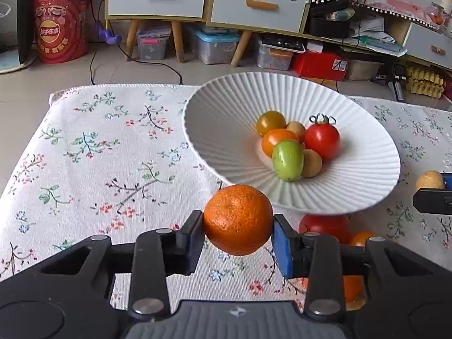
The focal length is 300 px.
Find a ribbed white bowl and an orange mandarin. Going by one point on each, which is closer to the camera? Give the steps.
Ribbed white bowl: pixel (222, 117), depth: about 28.7 cm
Orange mandarin: pixel (238, 219), depth: about 13.2 cm
Depths: 13.2 < 28.7
Answer: orange mandarin
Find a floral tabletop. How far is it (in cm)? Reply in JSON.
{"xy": [98, 157], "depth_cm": 25.6}
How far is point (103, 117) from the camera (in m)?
0.300
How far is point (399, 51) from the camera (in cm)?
114.8
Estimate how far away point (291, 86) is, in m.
0.340
